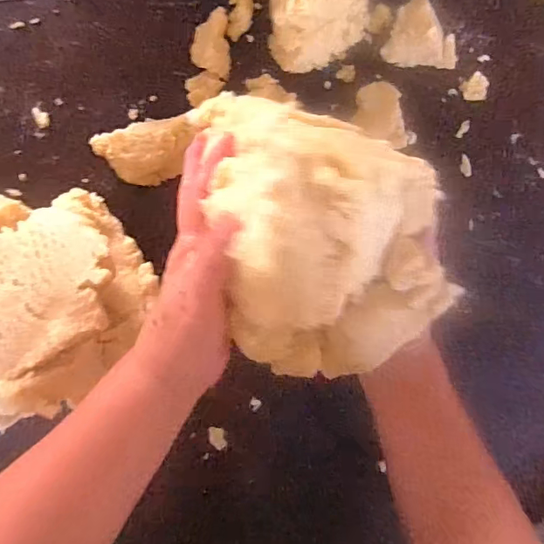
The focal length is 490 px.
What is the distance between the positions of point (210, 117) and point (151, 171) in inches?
5.01

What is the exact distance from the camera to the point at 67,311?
376 mm

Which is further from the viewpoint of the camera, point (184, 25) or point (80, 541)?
point (184, 25)

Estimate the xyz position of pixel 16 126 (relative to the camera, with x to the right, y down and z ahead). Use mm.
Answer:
(-256, -148, 469)

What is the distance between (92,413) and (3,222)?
0.687 ft

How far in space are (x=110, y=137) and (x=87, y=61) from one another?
95mm

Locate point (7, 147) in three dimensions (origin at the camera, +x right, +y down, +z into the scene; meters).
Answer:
(-0.264, -0.128, 0.473)

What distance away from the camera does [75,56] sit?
0.46 meters

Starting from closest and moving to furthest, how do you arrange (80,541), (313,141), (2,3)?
1. (313,141)
2. (80,541)
3. (2,3)

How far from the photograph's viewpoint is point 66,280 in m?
0.38

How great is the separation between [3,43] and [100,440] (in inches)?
15.46

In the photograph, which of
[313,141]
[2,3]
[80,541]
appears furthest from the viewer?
[2,3]

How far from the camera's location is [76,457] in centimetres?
31.3

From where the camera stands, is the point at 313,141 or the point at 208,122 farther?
the point at 208,122

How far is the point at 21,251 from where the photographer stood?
386mm

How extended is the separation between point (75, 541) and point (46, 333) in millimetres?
134

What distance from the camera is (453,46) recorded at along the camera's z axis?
0.44m

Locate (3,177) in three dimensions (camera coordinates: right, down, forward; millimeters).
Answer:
(-268, -97, 476)

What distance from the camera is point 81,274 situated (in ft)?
1.24

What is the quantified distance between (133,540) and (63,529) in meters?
0.17

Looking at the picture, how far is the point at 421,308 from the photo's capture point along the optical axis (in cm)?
34.7

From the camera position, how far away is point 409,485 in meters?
0.41
